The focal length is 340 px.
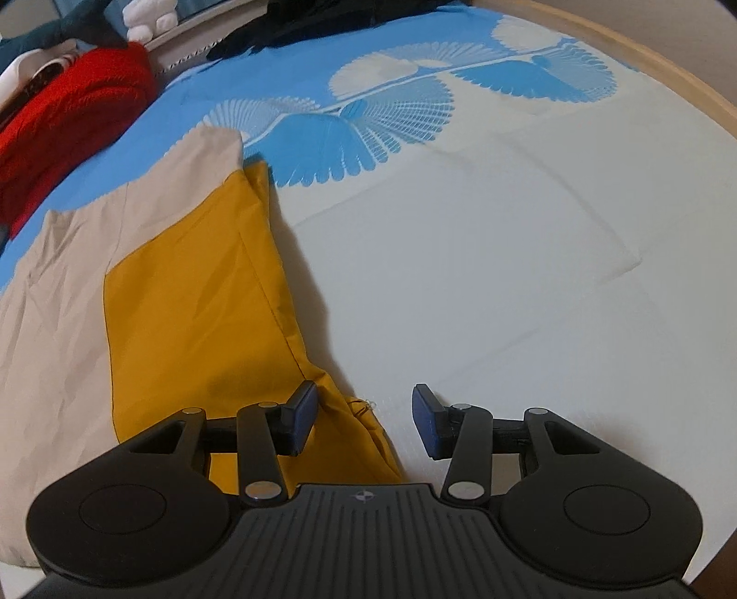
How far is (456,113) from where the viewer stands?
12.29 inches

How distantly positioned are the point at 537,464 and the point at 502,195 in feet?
0.734

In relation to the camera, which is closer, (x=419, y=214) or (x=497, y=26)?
(x=419, y=214)

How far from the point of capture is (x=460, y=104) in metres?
0.321

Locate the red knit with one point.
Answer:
(68,138)

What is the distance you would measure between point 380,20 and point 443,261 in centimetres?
69.7

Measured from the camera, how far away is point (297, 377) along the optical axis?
157 mm

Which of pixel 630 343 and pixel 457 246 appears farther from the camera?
pixel 457 246

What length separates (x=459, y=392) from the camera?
0.577ft

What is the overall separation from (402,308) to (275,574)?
0.181 metres

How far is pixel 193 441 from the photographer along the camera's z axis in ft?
0.228

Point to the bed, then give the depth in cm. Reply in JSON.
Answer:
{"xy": [506, 277], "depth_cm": 20.4}

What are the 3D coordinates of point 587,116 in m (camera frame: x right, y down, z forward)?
(0.242, -0.211, 0.278)

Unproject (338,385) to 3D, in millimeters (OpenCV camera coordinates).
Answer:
(-17, 44, 195)

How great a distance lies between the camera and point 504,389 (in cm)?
17.1

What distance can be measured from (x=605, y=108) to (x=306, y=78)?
16.95 inches

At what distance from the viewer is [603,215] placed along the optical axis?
0.211 meters

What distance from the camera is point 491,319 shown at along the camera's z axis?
19.3cm
